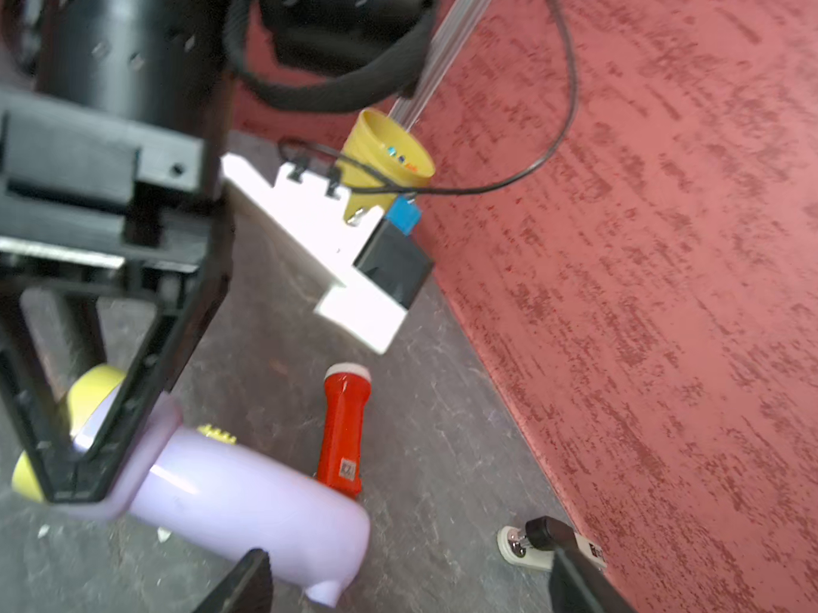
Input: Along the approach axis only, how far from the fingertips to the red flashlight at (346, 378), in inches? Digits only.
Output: 10.7
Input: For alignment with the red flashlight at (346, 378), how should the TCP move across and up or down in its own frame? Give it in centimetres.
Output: left 5.9; down 11.3
